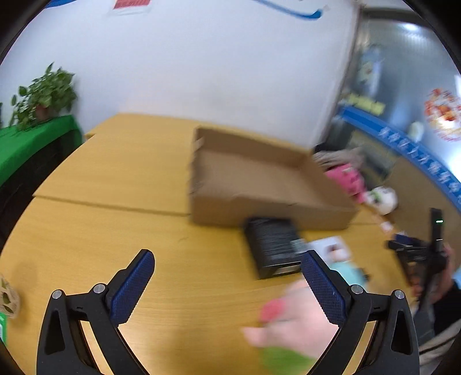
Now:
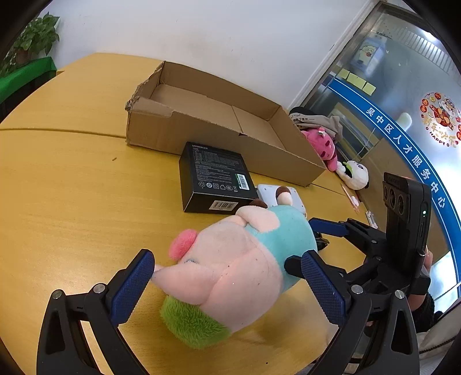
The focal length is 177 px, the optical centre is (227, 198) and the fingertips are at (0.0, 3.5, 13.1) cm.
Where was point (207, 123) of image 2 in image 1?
[264, 203]
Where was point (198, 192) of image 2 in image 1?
[270, 266]
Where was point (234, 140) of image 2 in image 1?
[284, 209]
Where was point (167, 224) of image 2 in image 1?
[246, 293]
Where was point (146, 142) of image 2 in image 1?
[209, 219]
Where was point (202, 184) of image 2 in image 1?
[271, 258]
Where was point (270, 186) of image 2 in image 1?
[318, 241]
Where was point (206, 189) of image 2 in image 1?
[275, 261]
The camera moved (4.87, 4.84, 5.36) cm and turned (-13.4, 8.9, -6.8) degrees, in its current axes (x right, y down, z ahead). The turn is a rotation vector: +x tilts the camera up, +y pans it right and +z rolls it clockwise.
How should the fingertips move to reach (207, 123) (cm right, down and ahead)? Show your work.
Match in image 1: (264, 203)
Lens distortion: too large to triangulate
Depth ≈ 24.2 cm
Right of the camera ≈ -3.0 cm
Down from the camera ≈ -11.0 cm
Offset = (right, down, depth) - fingertips = (-3.0, -11.0, 24.2) - (0.0, 3.5, 13.1) = (-3.0, -14.5, 11.1) cm
Between the fingers? no
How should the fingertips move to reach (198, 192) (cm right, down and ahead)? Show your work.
Match in image 1: (270, 266)
Lens distortion: too large to triangulate
Depth ≈ 21.0 cm
Right of the camera ≈ -3.6 cm
Down from the camera ≈ -0.7 cm
Offset = (right, down, depth) - fingertips = (-3.6, -0.7, 21.0) - (0.0, 3.5, 13.1) = (-3.6, -4.2, 7.9) cm
Between the fingers? no
